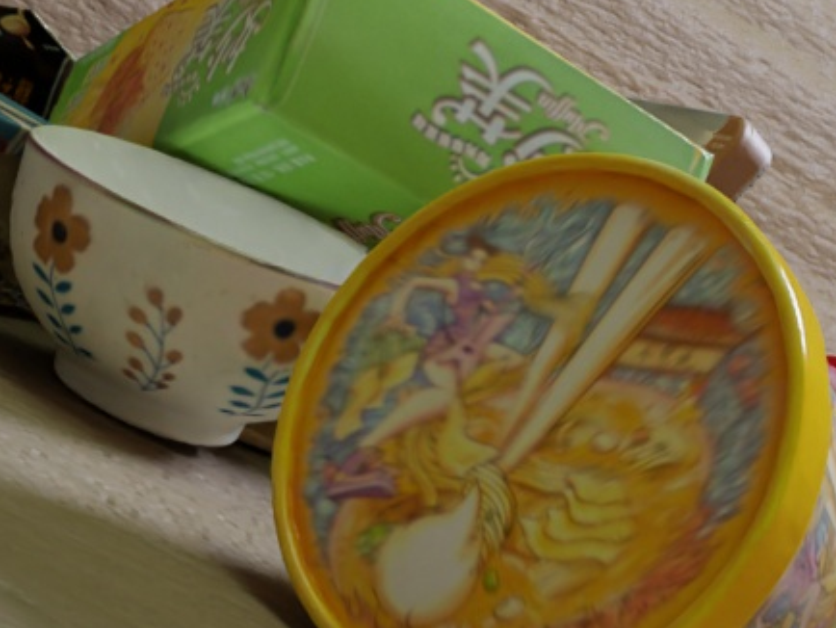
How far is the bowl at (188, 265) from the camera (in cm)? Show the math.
Edges: (25, 138), (344, 281)
Real size ≈ 9.7 cm
Size in the image = √((344 − 25)² + (281 − 138)²) = 350 px
Focal length ≈ 1770 px
Distance from the camera = focal length × real size / size in the image = 1770 × 9.7 / 350 = 49.1 cm
